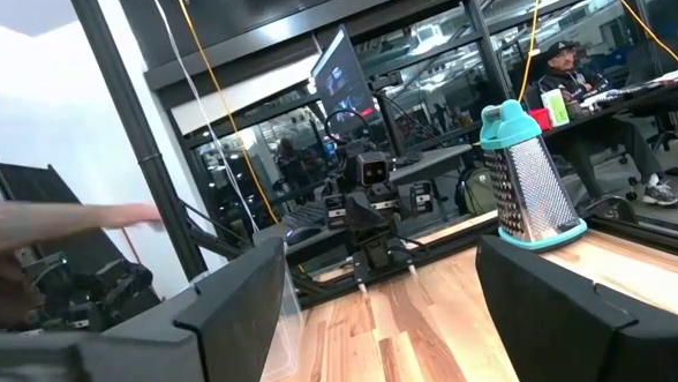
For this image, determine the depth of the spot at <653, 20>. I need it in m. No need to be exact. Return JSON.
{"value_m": 3.4}
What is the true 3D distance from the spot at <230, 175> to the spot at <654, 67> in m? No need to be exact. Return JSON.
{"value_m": 4.5}
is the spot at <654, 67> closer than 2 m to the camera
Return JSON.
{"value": false}
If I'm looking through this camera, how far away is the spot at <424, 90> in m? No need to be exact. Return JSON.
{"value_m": 4.4}
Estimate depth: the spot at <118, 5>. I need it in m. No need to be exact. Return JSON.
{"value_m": 4.2}
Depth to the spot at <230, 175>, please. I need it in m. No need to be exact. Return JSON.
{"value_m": 4.5}
